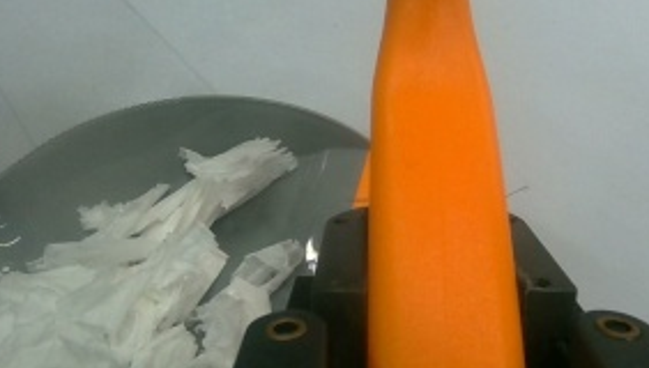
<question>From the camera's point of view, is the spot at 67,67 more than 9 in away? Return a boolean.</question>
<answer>true</answer>
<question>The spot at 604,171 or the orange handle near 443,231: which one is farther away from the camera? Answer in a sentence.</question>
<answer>The spot at 604,171 is further.</answer>
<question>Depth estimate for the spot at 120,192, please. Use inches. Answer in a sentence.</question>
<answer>Its depth is about 9.2 in.</answer>
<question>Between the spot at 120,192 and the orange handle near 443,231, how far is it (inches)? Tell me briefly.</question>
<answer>Roughly 7.5 in.</answer>
